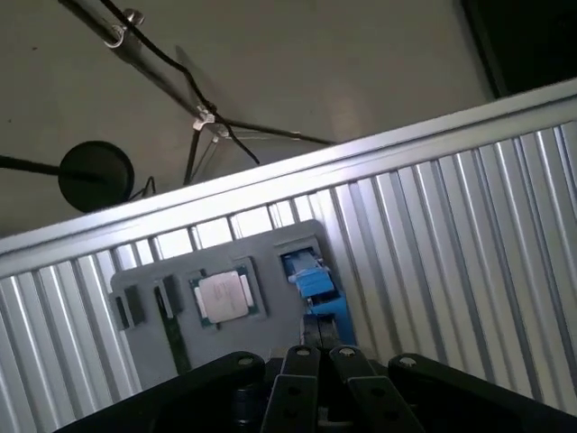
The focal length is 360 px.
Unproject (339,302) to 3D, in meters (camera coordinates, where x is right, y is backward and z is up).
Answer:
(0.026, -0.182, -0.041)

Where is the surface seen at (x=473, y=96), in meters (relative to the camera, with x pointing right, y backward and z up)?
(0.615, -1.172, 0.415)

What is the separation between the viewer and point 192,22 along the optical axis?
3.882 feet

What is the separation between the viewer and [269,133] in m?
1.168

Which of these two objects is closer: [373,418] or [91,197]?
[373,418]

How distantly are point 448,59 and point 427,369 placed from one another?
51.77 inches

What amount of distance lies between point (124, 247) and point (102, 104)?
41.24 inches

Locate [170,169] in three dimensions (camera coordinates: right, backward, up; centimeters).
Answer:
(-38.7, -117.8, 17.3)

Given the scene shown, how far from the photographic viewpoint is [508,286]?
1.124 feet

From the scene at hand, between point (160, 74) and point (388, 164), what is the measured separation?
14.55 inches

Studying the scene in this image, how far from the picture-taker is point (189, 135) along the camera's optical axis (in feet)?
3.870

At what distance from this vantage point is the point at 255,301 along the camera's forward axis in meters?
0.327

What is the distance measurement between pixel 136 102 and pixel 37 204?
1.563 ft

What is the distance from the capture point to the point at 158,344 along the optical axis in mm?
334

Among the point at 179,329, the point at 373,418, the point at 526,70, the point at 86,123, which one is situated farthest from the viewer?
the point at 86,123

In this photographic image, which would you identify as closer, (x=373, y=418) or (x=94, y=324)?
(x=373, y=418)

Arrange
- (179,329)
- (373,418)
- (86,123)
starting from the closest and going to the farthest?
(373,418), (179,329), (86,123)

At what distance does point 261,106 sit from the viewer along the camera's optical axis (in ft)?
3.879

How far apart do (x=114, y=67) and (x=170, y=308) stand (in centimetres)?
115.5

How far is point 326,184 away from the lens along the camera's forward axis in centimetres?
34.2

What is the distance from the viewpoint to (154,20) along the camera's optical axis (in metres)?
1.184

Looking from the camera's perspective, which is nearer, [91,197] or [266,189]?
[266,189]

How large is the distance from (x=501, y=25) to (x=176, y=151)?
1.100 m
